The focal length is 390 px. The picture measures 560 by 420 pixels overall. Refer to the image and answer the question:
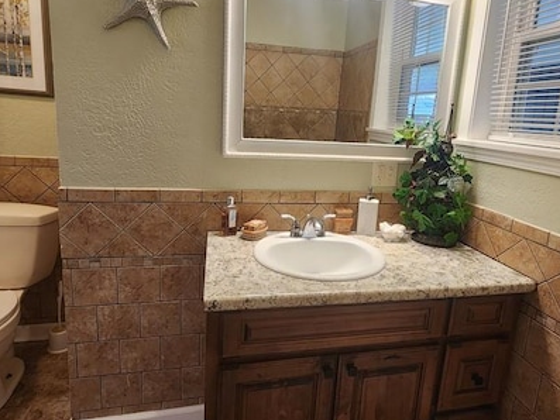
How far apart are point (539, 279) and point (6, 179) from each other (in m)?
2.46

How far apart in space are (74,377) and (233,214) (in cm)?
94

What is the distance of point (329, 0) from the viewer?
151 centimetres

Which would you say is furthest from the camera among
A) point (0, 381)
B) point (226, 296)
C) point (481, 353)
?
point (0, 381)

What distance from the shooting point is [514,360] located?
4.41 ft

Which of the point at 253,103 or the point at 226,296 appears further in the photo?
the point at 253,103

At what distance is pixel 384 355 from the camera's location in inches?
48.4

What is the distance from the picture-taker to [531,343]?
4.19 feet

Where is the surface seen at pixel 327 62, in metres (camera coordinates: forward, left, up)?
(1.55, -0.20, 0.61)

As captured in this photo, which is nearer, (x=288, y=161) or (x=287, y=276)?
(x=287, y=276)

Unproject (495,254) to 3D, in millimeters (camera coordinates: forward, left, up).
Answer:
(1435, -839, -170)

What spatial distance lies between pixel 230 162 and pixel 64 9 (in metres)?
0.76

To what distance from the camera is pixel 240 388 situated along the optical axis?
3.82ft

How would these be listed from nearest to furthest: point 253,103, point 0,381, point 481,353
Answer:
1. point 481,353
2. point 253,103
3. point 0,381

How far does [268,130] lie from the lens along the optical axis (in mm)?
1582

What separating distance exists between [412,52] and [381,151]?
0.46m

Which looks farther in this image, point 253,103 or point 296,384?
point 253,103

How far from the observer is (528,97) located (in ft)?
4.48

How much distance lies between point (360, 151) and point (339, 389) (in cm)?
95

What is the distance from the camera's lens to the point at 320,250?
1552 millimetres

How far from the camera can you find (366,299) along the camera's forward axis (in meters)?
1.12

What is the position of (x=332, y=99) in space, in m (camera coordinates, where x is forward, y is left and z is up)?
(1.59, -0.23, 0.47)

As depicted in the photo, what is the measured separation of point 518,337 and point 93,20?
1871 millimetres
